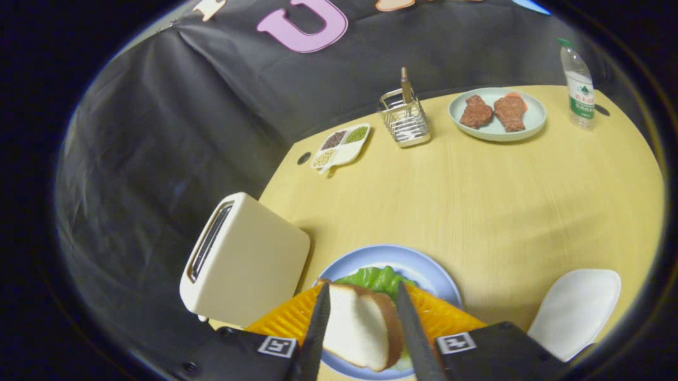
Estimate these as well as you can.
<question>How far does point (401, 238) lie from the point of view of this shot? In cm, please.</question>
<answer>27.7 cm</answer>
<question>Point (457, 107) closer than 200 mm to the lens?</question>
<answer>Nope</answer>
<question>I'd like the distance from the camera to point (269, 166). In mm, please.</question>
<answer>912 mm</answer>
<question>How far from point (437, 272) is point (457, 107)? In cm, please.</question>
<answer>39.4 cm</answer>
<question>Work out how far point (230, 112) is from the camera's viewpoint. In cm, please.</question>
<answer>78.9 cm</answer>
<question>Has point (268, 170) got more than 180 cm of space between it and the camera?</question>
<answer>Nope</answer>
